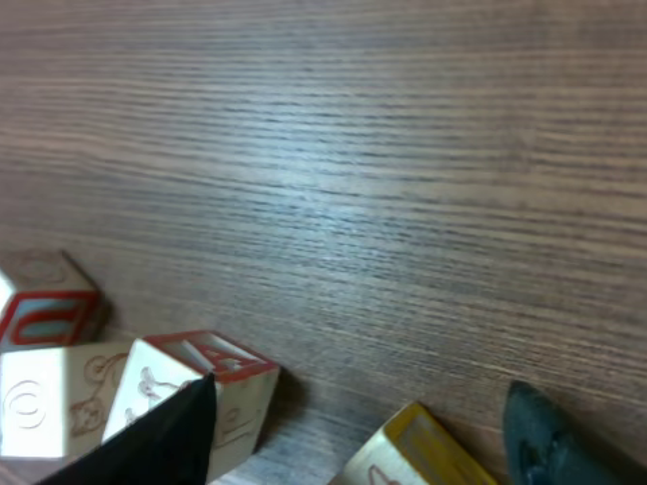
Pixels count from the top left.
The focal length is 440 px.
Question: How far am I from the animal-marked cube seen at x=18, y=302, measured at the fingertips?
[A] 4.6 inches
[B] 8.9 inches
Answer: [A] 4.6 inches

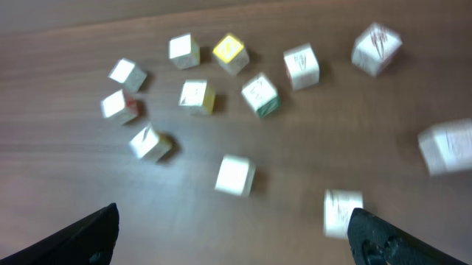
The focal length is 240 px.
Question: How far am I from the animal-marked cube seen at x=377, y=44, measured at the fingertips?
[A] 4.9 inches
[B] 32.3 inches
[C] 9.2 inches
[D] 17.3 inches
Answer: [C] 9.2 inches

